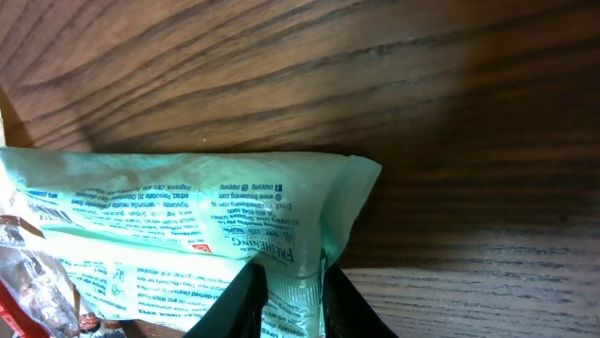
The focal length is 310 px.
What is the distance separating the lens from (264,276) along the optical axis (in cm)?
9.1

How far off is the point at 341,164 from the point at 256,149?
28 mm

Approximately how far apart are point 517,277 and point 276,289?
0.211ft

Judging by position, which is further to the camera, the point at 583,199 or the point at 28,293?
the point at 28,293

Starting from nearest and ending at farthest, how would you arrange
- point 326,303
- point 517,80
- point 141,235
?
point 517,80, point 326,303, point 141,235

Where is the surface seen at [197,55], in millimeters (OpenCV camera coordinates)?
(-30, -33, 89)

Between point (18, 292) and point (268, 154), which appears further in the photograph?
point (18, 292)

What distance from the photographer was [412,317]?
0.099m

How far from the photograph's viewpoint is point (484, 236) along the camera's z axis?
7.7 centimetres

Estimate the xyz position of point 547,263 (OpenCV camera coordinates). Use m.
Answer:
(0.060, 0.023, 0.074)

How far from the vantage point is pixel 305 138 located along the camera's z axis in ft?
0.284

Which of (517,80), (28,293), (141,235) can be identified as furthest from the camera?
(28,293)

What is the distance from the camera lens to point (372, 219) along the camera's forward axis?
0.292ft

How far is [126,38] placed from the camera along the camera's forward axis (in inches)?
3.85

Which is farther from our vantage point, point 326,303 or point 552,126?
point 326,303

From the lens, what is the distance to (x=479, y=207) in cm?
7.5

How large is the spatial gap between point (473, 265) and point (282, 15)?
8.1 cm

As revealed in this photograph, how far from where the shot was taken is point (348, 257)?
99mm

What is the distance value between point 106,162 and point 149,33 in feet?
0.168

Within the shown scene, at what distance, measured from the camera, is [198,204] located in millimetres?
92

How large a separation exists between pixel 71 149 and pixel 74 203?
0.161 ft

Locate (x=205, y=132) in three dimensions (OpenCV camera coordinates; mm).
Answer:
(-31, -12, 101)
